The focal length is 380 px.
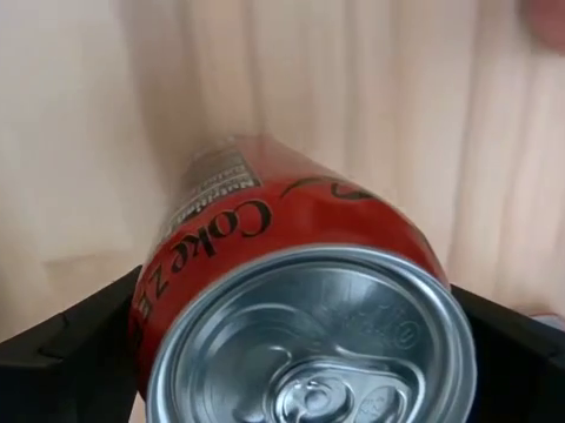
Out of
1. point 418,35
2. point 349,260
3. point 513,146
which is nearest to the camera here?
point 349,260

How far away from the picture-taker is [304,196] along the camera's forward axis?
6.8cm

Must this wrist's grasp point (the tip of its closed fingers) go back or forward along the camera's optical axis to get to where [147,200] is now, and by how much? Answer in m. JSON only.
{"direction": "forward", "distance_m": 0.064}

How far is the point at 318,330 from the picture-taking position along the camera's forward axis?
62 mm

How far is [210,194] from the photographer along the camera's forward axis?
79mm

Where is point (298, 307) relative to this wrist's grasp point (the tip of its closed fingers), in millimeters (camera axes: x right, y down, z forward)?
(3, -4, -49)

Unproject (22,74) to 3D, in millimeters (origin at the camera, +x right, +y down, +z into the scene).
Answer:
(-105, -55, 143)

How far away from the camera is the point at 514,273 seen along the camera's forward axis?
9.03 inches

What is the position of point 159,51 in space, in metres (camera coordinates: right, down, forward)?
(-0.050, -0.065, 0.150)

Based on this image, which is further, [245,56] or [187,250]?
[245,56]

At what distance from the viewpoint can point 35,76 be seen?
0.474 feet

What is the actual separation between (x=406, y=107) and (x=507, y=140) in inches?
2.20

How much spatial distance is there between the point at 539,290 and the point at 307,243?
0.23 metres

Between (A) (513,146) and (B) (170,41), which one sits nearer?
(B) (170,41)

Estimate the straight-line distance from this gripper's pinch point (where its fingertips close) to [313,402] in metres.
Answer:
0.05

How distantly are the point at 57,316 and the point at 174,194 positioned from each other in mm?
105

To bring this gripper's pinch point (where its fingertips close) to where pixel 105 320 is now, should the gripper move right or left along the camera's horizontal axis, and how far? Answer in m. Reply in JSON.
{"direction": "left", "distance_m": 0.033}

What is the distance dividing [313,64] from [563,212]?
15.9cm

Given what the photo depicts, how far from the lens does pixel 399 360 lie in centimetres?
6.6

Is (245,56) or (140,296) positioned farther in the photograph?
(245,56)

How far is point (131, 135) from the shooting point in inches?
6.33

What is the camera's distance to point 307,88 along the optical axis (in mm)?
167

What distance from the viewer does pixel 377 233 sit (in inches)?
2.50

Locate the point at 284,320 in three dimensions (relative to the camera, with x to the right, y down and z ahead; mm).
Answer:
(0, 17, 60)

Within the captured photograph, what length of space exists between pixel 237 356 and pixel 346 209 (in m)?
0.03

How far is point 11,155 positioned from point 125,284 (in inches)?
4.41

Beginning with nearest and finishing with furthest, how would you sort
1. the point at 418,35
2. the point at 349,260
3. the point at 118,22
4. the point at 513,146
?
the point at 349,260 < the point at 118,22 < the point at 418,35 < the point at 513,146
